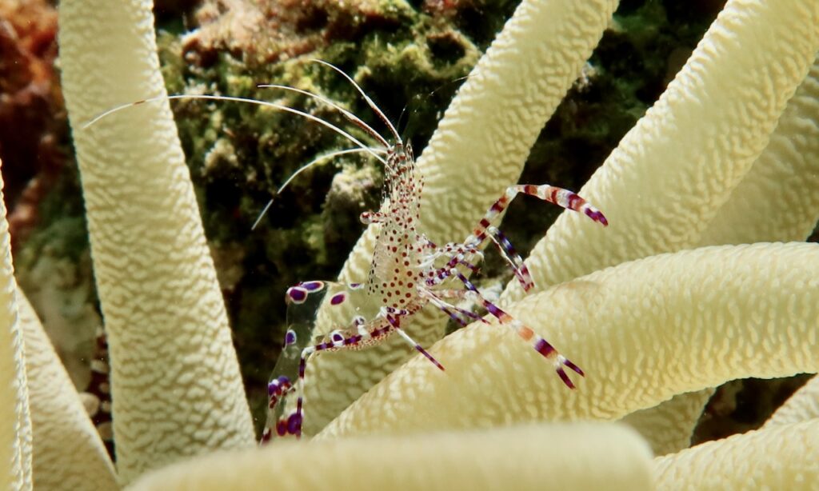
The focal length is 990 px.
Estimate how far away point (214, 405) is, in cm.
6.3
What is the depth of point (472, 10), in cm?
8.4
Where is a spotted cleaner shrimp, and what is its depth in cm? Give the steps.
Pixel: (393, 269)
Edges: (290, 305), (577, 195)
Apparent size = sqrt((577 - 290)^2 + (305 - 195)^2) = 307 px
Real size: about 2.1 cm
Depth = focal length * real size / apparent size = 990 * 2.1 / 307 = 6.8 cm
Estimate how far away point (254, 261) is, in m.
0.086
